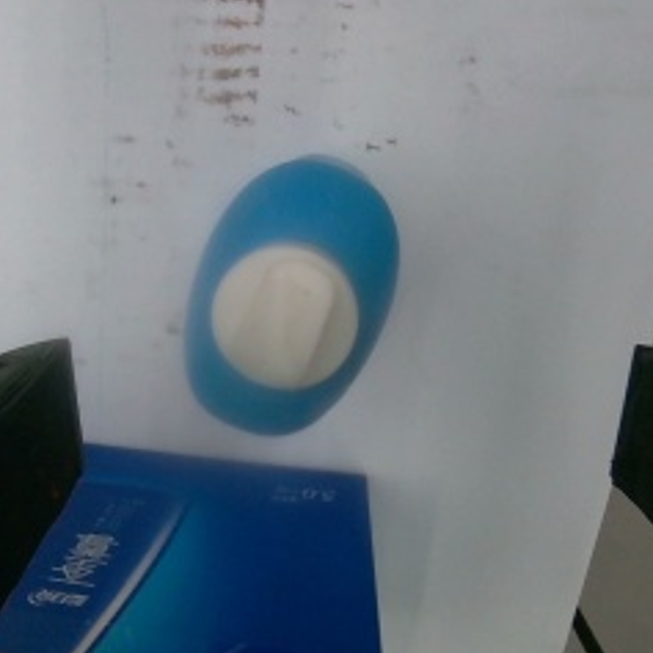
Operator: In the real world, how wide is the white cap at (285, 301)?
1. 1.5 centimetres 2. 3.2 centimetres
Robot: 2.
